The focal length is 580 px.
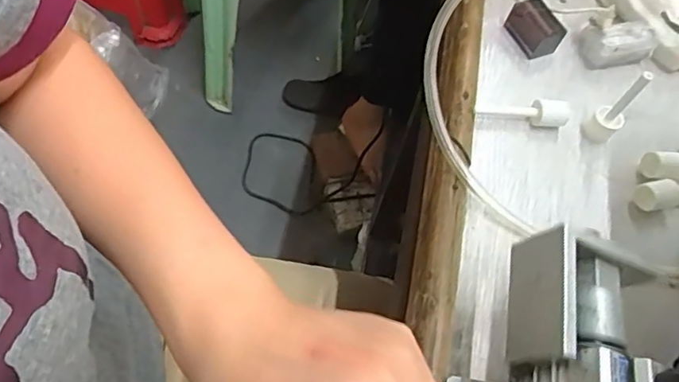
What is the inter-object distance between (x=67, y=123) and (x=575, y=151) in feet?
1.068

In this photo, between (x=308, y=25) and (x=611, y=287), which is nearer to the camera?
(x=611, y=287)

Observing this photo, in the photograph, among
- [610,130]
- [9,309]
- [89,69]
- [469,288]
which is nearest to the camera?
[9,309]

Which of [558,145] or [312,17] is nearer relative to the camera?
[558,145]

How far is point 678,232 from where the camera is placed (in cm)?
38.6

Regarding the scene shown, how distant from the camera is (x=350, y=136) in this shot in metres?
1.118

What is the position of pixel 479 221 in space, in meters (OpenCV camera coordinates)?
(0.089, 0.019, 0.373)

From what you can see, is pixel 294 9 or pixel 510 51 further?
pixel 294 9

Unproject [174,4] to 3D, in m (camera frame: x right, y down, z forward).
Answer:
(-0.372, -0.421, 1.272)

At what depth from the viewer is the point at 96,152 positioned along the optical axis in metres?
0.262

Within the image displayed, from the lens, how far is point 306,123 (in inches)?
49.63

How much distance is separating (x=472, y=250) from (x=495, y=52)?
16.6cm

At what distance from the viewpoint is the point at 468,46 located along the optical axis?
1.397 feet

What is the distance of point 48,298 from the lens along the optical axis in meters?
0.192

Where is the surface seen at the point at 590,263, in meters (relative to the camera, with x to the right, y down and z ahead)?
(0.119, 0.034, 0.283)

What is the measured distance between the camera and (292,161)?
1218mm

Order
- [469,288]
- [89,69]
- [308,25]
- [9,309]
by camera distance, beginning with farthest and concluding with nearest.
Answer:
1. [308,25]
2. [469,288]
3. [89,69]
4. [9,309]

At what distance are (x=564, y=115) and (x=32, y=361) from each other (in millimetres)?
356

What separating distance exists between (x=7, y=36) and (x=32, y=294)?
10.4 centimetres

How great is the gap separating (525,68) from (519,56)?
0.012 metres

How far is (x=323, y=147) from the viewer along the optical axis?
3.921ft

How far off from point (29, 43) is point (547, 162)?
32.5cm

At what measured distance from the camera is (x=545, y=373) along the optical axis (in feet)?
0.849
